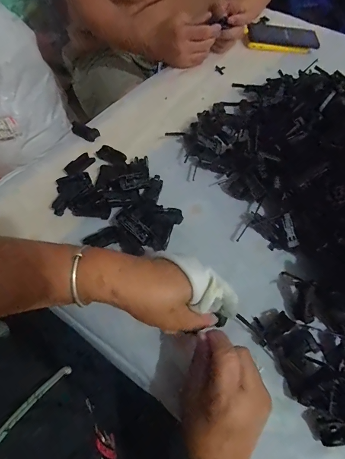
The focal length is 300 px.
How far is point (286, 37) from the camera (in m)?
0.696
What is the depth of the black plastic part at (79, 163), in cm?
45.3
